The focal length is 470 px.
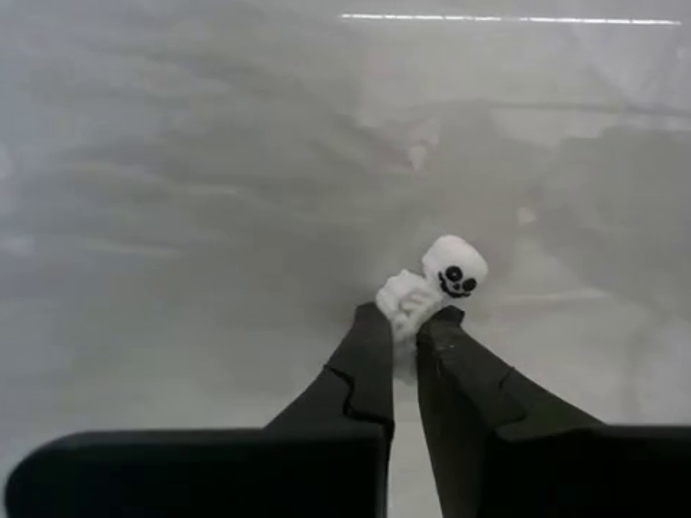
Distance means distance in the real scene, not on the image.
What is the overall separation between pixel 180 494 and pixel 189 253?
0.192ft

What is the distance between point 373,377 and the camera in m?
0.072

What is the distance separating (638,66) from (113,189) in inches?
4.12

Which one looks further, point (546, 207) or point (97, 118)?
point (546, 207)

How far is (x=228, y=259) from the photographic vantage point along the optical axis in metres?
0.090

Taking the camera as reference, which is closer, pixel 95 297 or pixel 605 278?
pixel 95 297

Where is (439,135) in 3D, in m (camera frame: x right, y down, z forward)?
(0.018, -0.024, 0.090)

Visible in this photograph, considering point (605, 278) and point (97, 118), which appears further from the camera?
point (605, 278)

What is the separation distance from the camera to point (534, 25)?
0.086 metres

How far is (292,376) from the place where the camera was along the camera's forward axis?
10.2cm

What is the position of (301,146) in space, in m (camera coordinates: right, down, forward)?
(-0.008, -0.021, 0.086)

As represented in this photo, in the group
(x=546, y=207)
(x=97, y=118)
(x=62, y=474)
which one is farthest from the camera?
(x=546, y=207)

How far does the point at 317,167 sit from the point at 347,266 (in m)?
0.021

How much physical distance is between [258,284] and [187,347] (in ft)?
0.063

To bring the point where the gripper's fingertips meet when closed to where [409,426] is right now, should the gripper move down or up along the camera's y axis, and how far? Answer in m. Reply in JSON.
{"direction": "down", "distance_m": 0.024}

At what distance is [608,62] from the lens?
0.091 meters

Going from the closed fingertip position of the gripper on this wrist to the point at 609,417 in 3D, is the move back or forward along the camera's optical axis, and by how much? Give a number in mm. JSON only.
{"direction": "forward", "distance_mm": 18}

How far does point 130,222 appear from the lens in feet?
0.278

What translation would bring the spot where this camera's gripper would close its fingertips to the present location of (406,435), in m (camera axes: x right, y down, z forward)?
(-0.001, 0.026, 0.010)

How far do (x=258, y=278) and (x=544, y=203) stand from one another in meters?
0.063

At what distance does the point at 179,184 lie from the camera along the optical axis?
8.4 centimetres

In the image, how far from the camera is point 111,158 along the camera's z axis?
0.081 meters

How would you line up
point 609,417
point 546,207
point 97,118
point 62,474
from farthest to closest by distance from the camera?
point 609,417, point 546,207, point 97,118, point 62,474

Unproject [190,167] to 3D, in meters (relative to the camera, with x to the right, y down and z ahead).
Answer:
(-0.027, -0.016, 0.084)

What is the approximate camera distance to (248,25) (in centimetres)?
7.8

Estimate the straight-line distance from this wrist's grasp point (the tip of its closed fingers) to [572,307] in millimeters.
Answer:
39
